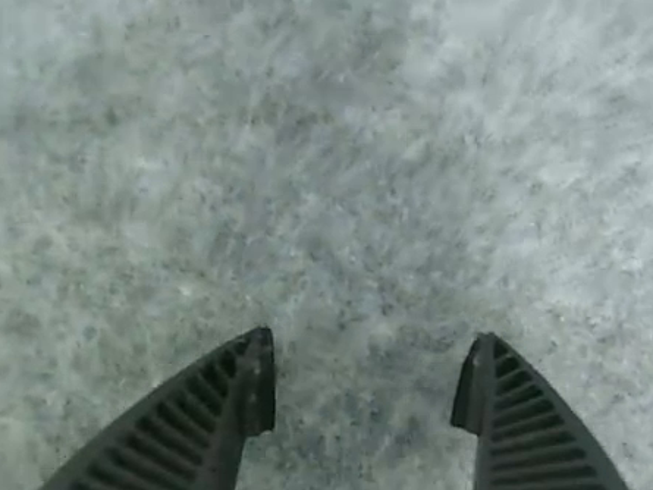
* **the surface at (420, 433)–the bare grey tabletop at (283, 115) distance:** 2.7 inches
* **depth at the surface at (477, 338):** 5.0 inches
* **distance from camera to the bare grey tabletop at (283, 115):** 5.2 inches
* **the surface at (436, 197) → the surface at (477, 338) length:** 1.2 inches
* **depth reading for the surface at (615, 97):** 5.6 inches
